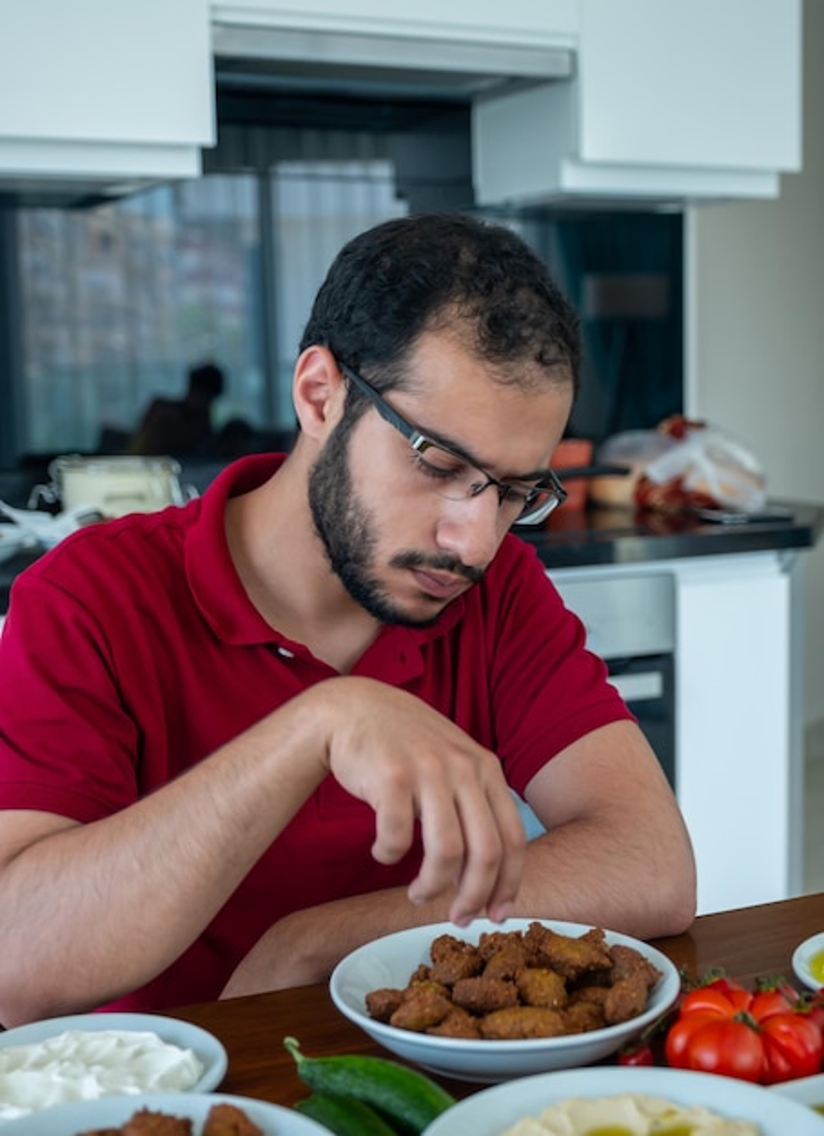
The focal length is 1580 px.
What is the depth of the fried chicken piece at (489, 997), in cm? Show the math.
Edges: (451, 999), (517, 989)
True span: about 4.4 cm
Apparent span = sqrt((517 - 451)^2 + (999 - 989)^2) = 67 px
Distance = focal length * true span / apparent span = 1580 * 4.4 / 67 = 103.8 cm
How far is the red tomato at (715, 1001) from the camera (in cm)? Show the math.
Edges: (683, 996), (751, 1000)
True span: about 4.5 cm
Apparent span = sqrt((751 - 683)^2 + (1000 - 996)^2) = 68 px
Distance = focal length * true span / apparent span = 1580 * 4.5 / 68 = 104.6 cm
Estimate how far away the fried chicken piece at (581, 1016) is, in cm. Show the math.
Edges: (563, 1018), (604, 1018)
True span: about 2.7 cm
Apparent span = 604 - 563 = 41 px
Distance = focal length * true span / apparent span = 1580 * 2.7 / 41 = 104.0 cm
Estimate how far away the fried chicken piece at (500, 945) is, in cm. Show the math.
Edges: (477, 949), (521, 938)
True span: about 3.2 cm
Apparent span = sqrt((521 - 477)^2 + (949 - 938)^2) = 45 px
Distance = focal length * true span / apparent span = 1580 * 3.2 / 45 = 112.4 cm
